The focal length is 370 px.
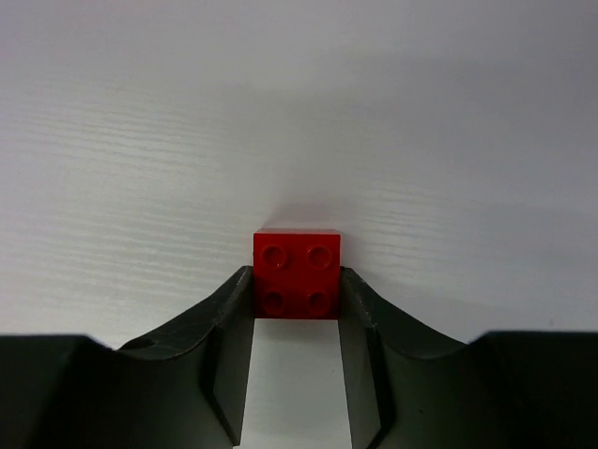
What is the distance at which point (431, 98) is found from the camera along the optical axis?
0.147 meters

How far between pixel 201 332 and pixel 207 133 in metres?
0.094

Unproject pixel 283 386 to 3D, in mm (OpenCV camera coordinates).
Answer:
(-7, 69, 158)

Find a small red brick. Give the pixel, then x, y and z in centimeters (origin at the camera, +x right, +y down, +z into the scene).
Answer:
(297,271), at (-0.1, 1.7, 13.2)

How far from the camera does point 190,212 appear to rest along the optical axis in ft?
0.505

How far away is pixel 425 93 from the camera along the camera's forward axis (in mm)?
147

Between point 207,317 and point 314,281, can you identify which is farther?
point 314,281

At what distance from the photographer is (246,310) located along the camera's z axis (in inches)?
4.69

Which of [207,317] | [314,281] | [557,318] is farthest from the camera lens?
[557,318]

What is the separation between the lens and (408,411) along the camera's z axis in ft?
0.187

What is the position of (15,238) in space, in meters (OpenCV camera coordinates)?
(-0.123, 0.006, 0.157)

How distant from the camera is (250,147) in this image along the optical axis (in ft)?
0.496

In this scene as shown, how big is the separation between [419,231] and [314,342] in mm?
63

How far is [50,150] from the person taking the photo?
0.505 feet

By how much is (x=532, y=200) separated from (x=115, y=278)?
17.7 centimetres

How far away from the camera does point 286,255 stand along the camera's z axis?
0.130 metres

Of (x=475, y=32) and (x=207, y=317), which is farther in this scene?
(x=475, y=32)

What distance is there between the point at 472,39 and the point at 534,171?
0.058m
